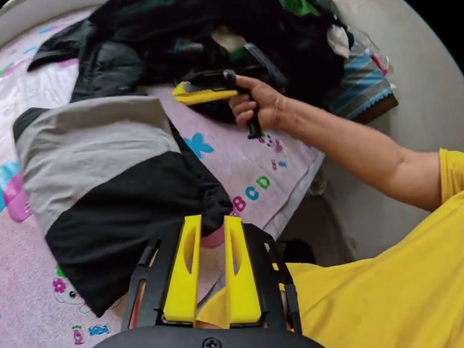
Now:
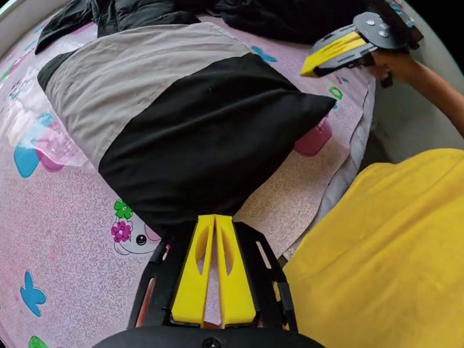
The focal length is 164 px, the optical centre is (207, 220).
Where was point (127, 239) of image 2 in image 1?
[63, 292]
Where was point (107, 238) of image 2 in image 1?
[50, 287]
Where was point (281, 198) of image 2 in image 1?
hidden
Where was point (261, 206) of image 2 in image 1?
hidden
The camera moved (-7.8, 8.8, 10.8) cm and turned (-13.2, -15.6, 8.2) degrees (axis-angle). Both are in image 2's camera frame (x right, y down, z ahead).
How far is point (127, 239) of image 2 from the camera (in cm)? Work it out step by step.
In image 1: (63, 292)
Lens distortion: too large to triangulate
Depth by eye ≈ 23.1 cm
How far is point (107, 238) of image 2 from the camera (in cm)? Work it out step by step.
In image 1: (50, 287)
Lens distortion: too large to triangulate
Depth by eye ≈ 22.6 cm
